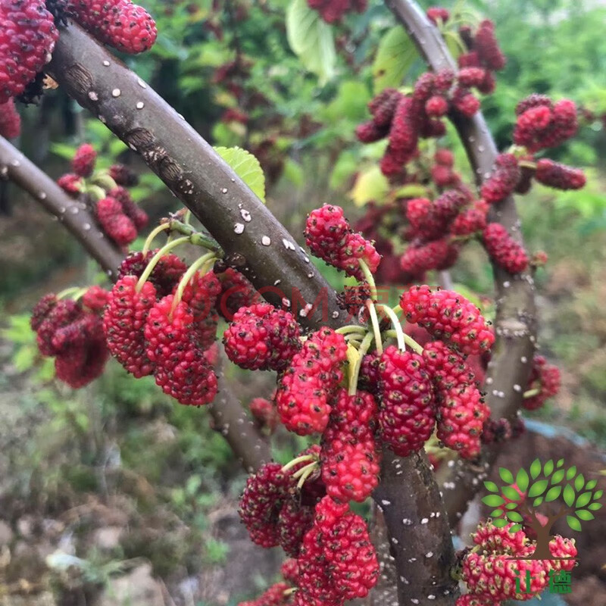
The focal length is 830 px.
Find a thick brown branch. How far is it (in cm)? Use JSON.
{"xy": [194, 175], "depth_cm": 21.2}
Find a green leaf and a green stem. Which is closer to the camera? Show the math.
Green leaf: at (393, 59), depth ≈ 44.1 cm
Green stem: at (359, 362), depth ≈ 20.4 cm
Comparison: 20.4 < 44.1
Closer to the camera: green stem
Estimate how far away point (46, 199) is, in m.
0.325
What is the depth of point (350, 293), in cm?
22.0
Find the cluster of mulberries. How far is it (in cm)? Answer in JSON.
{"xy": [165, 326], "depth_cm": 21.6}
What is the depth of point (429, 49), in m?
0.369
